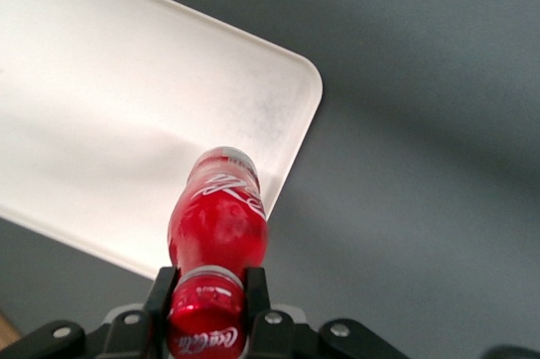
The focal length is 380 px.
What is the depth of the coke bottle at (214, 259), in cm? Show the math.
Actual size ≈ 4.0 cm
Edges: (170, 259), (263, 259)
Apparent size = 263 - 170 = 93 px
Distance = focal length × actual size / apparent size = 380 × 4.0 / 93 = 16.3 cm
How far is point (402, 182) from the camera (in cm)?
39.6
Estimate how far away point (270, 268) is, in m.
0.404
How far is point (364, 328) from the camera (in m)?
0.102
